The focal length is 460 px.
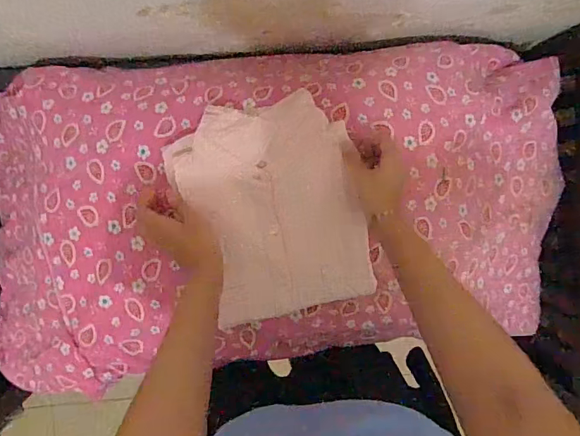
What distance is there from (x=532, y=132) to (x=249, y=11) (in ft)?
1.96

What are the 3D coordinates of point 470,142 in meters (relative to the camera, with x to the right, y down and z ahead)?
(0.251, -0.105, 0.637)

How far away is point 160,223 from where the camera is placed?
572 millimetres

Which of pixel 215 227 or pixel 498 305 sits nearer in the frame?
pixel 215 227

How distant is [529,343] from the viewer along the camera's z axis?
2.742 feet

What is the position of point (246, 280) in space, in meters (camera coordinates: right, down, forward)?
(-0.054, 0.078, 0.571)

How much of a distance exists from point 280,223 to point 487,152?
336 mm

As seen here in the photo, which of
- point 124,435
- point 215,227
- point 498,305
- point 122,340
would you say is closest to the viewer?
point 124,435

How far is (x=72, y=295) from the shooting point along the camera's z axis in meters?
0.61

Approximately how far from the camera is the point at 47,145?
0.62 meters

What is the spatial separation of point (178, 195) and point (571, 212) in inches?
25.37

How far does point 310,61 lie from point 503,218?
0.37 m

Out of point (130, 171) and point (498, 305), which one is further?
point (498, 305)

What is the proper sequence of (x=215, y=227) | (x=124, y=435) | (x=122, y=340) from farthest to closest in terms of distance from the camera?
(x=122, y=340)
(x=215, y=227)
(x=124, y=435)

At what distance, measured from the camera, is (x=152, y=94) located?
0.62 metres

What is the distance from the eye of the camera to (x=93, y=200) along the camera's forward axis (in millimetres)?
596

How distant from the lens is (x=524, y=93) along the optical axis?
2.236 feet

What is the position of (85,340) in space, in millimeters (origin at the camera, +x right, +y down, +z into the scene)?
(-270, 162, 601)

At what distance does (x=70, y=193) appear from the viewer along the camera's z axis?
60.2 cm

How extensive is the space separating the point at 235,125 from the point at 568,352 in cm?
68.9

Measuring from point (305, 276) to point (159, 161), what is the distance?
238mm

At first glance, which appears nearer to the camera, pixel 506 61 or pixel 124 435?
pixel 124 435

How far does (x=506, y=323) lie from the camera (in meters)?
0.74
